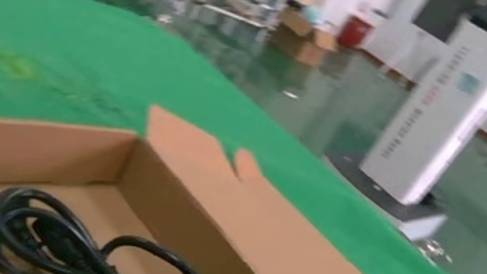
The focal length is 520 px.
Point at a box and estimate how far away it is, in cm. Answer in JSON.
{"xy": [308, 43], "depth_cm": 544.1}
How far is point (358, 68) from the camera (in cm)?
630.1
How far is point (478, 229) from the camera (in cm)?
375.5
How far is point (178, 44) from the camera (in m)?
0.919
